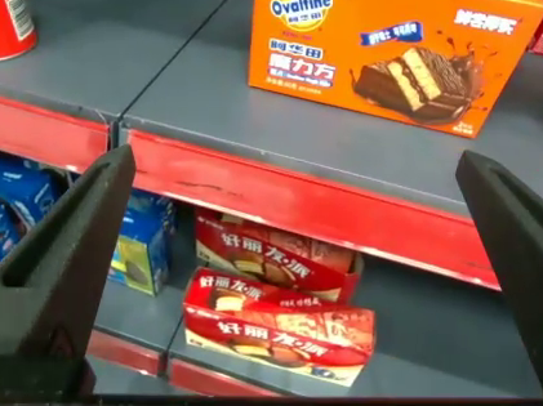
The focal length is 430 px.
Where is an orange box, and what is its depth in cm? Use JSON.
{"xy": [394, 32], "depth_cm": 28.3}
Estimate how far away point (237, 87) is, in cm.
34.0
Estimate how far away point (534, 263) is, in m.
0.09
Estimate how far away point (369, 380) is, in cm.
60.8
